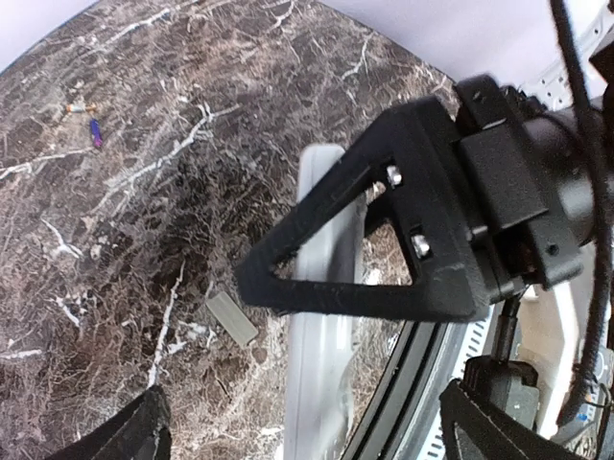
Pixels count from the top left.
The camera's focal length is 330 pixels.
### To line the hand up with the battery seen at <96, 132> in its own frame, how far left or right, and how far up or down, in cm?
The gripper should go 25.2 cm to the left and 6.0 cm up.

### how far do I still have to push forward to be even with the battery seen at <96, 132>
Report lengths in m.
Around 0.293 m to go.

